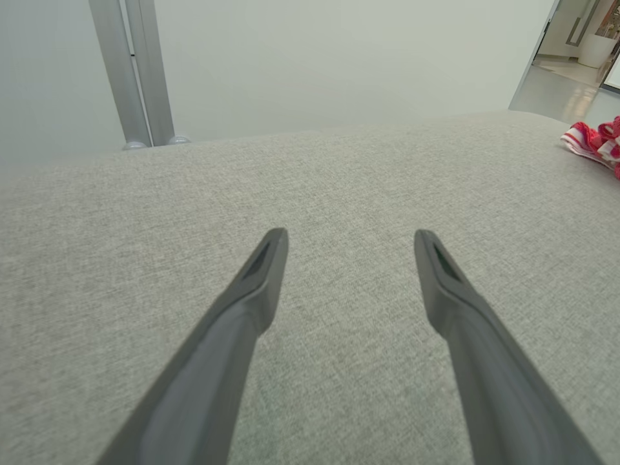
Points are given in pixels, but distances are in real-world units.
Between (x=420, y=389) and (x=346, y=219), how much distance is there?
10.1 cm

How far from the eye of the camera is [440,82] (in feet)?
2.403

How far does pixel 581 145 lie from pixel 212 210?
0.401 meters

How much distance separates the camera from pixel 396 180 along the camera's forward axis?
0.232 meters

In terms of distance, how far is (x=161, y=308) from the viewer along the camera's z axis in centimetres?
13.4

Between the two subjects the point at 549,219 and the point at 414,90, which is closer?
the point at 549,219

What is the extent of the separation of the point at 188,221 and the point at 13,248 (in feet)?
0.254

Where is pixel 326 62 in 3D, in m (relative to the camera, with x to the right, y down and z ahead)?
(0.031, -0.320, 0.579)

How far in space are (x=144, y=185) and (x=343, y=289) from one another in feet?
0.477

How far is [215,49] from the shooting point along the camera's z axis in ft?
1.611

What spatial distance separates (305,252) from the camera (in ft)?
0.541

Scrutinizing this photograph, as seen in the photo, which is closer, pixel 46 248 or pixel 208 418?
pixel 208 418

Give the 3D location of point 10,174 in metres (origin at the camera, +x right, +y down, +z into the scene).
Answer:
(-0.194, -0.038, 0.213)

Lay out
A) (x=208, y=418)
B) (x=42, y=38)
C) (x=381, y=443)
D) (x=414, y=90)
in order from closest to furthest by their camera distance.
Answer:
(x=208, y=418), (x=381, y=443), (x=42, y=38), (x=414, y=90)

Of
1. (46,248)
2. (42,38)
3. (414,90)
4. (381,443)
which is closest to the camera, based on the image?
(381,443)

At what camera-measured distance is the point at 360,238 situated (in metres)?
0.176

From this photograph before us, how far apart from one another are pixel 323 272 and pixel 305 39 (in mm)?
524

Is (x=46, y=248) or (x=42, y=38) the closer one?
(x=46, y=248)

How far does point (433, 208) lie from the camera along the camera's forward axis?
20.5cm

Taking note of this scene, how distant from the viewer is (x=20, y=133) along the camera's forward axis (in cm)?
44.8

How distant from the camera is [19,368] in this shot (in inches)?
4.41

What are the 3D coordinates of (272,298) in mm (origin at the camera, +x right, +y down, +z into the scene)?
(-10, 18, 87)

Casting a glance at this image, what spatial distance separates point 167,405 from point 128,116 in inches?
21.70
